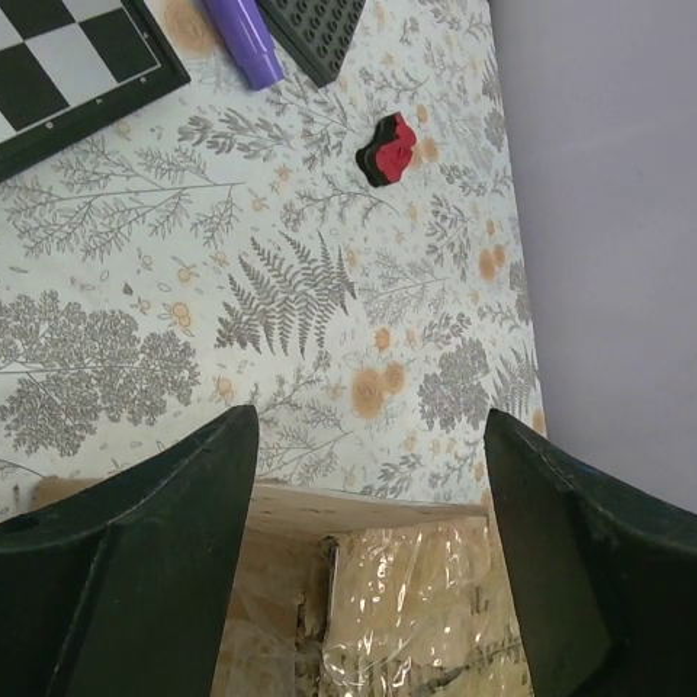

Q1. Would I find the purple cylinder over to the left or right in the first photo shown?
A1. left

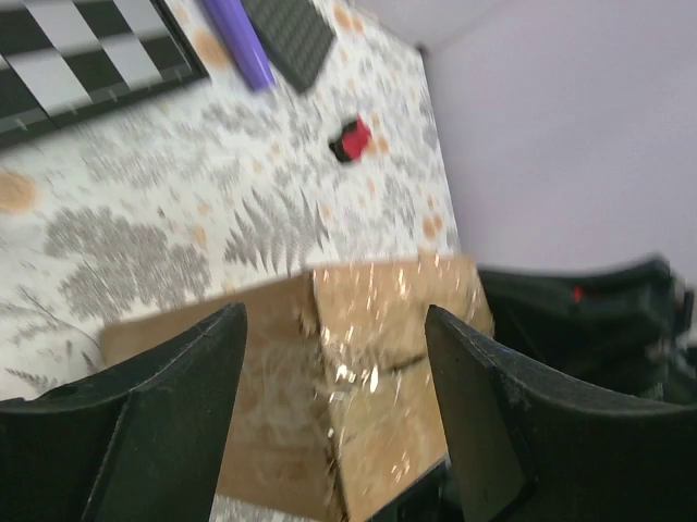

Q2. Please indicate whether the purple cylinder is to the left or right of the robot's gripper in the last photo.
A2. left

